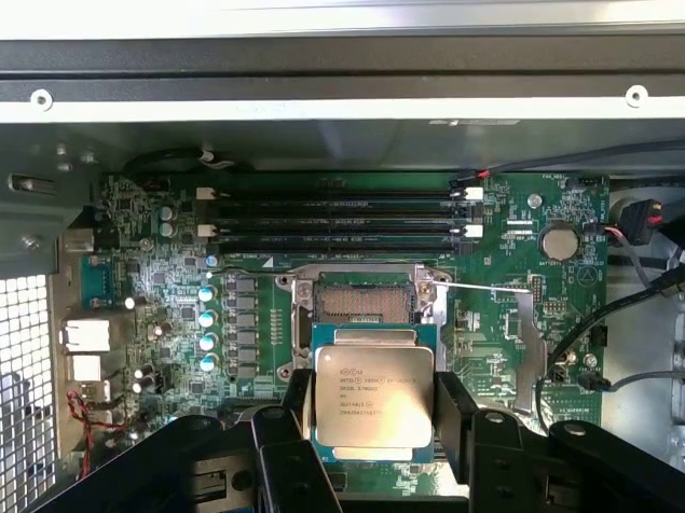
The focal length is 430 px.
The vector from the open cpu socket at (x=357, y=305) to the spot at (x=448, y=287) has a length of 5 cm.
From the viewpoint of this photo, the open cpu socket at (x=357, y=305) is 25 cm away.
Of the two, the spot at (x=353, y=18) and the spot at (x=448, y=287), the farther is the spot at (x=448, y=287).
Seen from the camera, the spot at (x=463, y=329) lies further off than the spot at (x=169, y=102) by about 16 cm.
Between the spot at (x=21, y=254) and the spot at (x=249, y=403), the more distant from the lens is the spot at (x=249, y=403).
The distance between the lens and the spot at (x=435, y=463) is 26 cm.
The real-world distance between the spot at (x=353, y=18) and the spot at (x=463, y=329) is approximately 20 cm.
